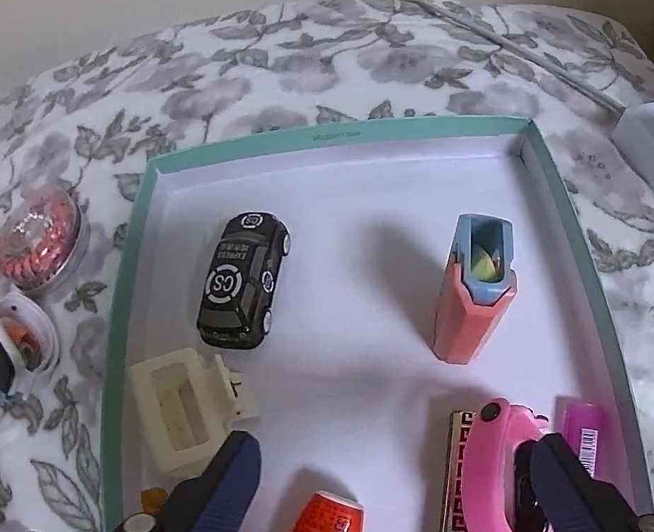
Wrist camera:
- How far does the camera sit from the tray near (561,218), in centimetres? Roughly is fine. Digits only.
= 20
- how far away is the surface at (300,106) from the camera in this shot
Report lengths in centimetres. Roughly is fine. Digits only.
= 30
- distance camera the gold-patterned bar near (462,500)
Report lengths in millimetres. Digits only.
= 130
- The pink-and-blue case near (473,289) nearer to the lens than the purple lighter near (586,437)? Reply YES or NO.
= YES
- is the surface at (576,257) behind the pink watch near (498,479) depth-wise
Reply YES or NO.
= YES
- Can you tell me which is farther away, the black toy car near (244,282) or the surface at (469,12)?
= surface at (469,12)
